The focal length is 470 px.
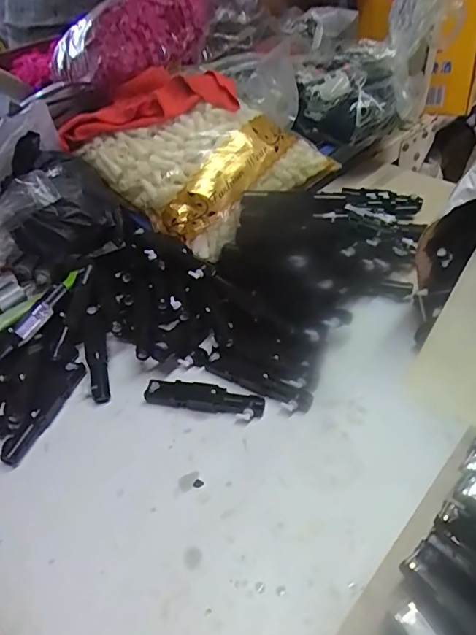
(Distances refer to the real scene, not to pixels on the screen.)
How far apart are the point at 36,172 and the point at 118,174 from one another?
113 mm

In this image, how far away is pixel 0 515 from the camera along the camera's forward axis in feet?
1.338

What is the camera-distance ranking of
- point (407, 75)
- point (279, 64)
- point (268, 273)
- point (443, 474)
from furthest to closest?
point (407, 75), point (279, 64), point (268, 273), point (443, 474)

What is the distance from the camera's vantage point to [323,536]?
0.382m

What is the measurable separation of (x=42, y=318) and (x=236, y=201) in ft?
0.838

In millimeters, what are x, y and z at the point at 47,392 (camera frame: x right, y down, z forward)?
(-194, 76, 478)

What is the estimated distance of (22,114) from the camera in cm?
53.3

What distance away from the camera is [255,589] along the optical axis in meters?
0.358

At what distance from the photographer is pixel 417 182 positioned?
777 millimetres

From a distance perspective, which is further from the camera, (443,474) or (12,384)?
(12,384)

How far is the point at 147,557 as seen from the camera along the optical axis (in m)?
0.376

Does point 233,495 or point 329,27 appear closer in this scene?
point 233,495

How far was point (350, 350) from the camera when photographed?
1.669 ft

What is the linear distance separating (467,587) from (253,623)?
0.495 feet

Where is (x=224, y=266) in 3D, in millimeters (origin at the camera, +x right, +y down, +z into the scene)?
(-16, -62, 572)

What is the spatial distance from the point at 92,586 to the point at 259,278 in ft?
1.104

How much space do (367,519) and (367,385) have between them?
0.449 feet

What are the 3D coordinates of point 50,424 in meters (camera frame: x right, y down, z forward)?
(-0.187, 0.107, 0.471)

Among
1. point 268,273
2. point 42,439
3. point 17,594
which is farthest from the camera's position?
point 268,273

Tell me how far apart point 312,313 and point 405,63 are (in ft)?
1.551

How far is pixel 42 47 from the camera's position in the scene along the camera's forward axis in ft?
2.904

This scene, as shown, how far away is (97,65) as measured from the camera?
668 mm
